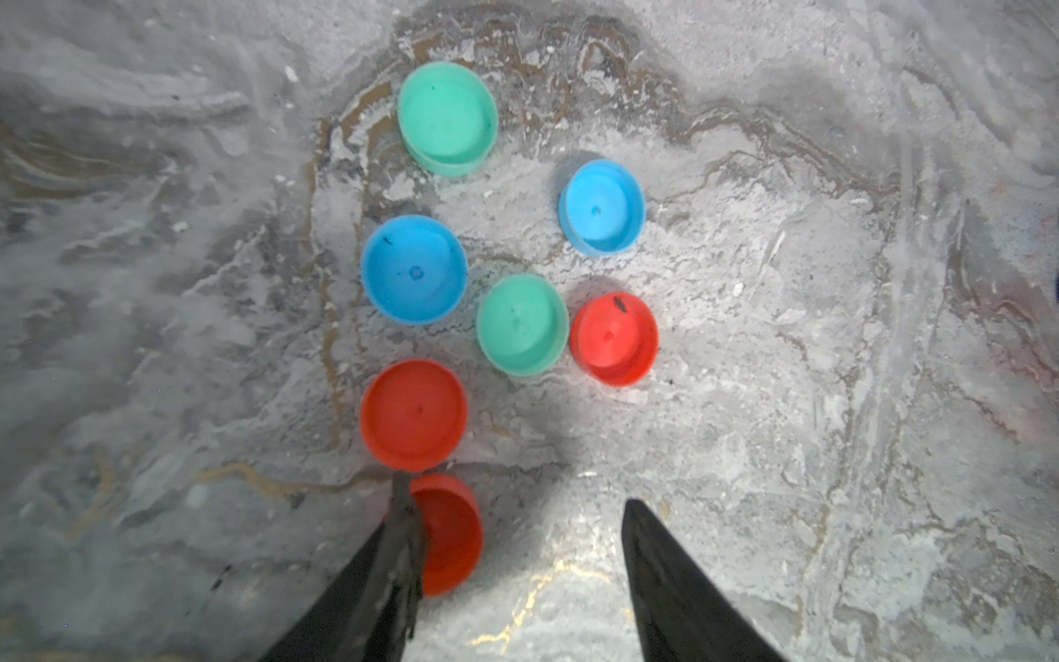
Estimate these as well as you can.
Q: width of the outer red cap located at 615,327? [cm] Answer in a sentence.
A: A gripper closing on the outer red cap located at 615,327 needs an opening of about 2.8 cm.
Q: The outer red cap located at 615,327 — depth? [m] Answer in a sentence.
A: The z-distance from the camera to the outer red cap located at 615,327 is 0.114 m.
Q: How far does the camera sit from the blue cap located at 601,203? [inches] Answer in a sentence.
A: In this image, the depth of the blue cap located at 601,203 is roughly 4.6 in.
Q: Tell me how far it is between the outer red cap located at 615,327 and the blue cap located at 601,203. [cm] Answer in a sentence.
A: The blue cap located at 601,203 lies at a distance from the outer red cap located at 615,327 of about 3.6 cm.
